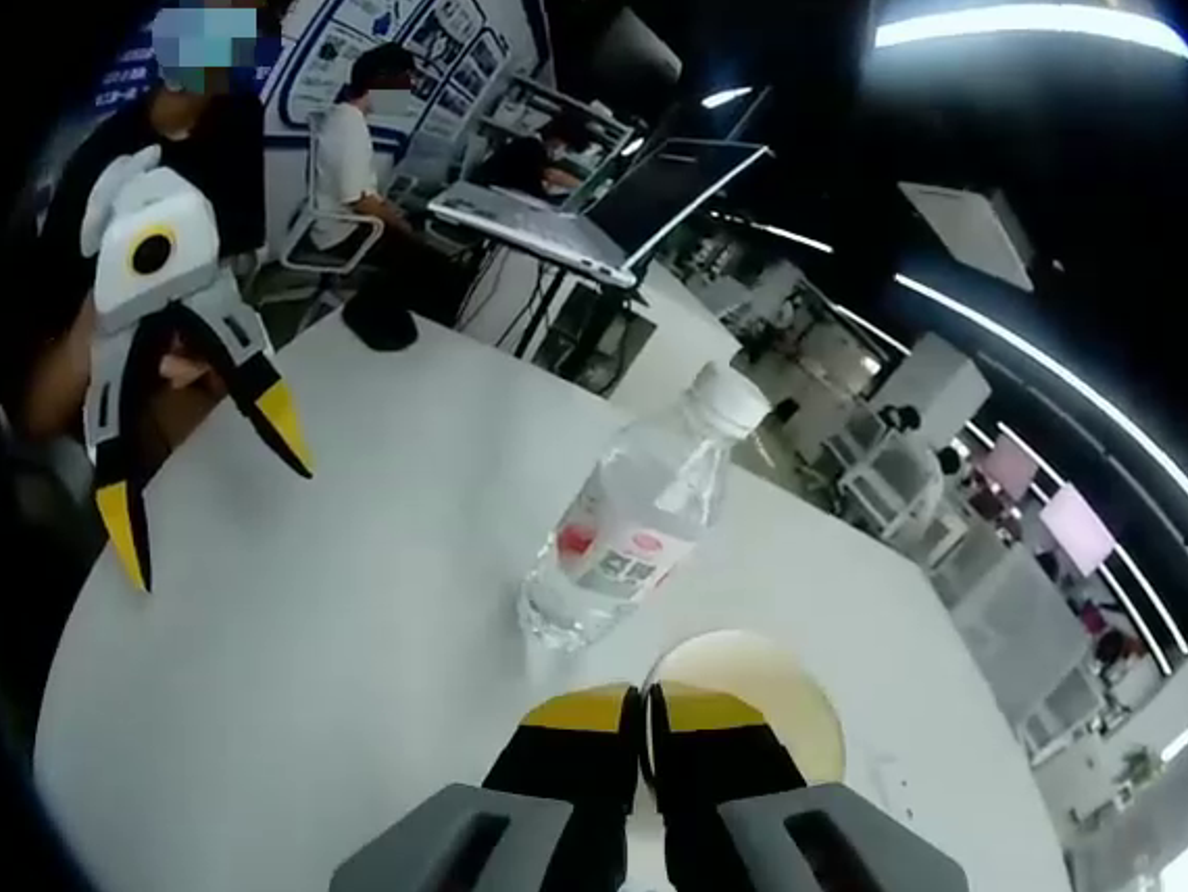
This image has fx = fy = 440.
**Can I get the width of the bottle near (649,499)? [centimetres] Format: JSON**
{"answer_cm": 5.4}

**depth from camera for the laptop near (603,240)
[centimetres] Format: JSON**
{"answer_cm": 53.9}

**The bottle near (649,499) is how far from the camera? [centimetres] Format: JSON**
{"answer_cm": 18.1}

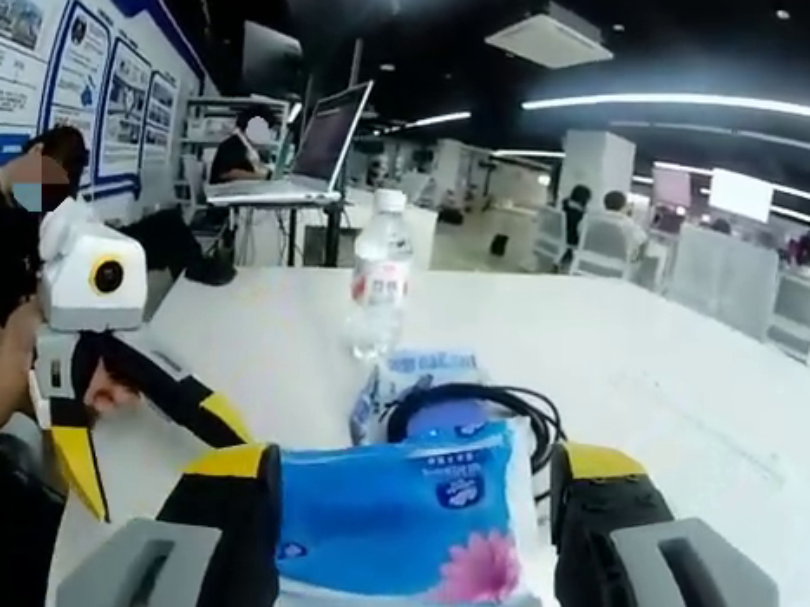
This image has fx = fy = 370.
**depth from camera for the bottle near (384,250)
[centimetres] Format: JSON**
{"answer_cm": 34.6}

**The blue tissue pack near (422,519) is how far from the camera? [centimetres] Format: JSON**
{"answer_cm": 11.6}

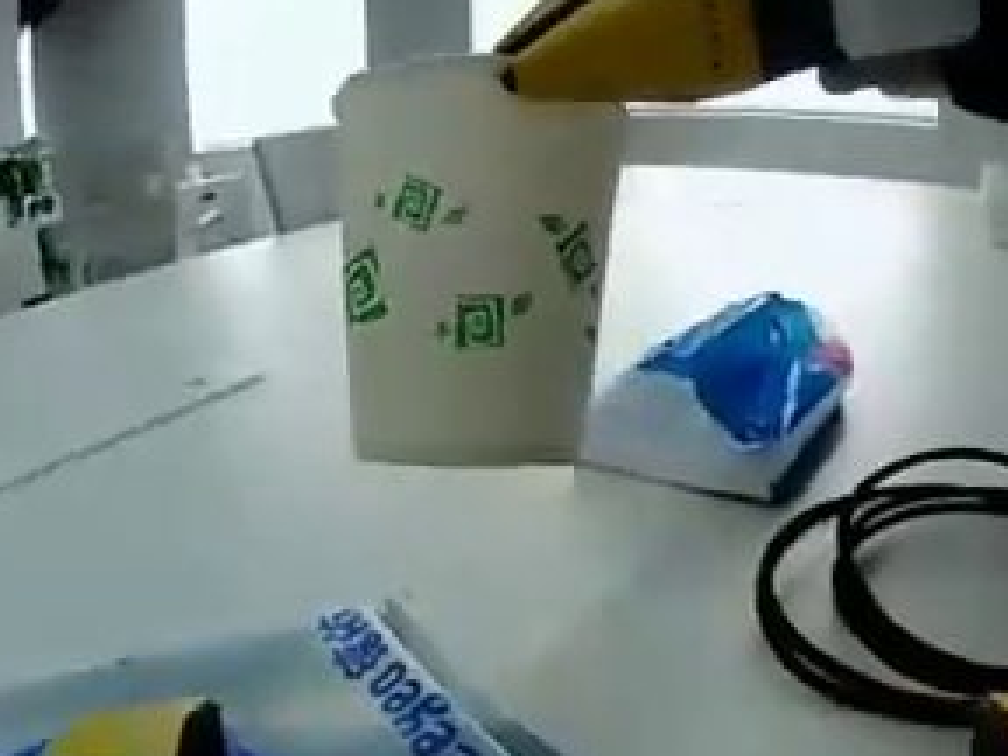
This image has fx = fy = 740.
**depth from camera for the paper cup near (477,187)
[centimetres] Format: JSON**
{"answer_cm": 14.1}

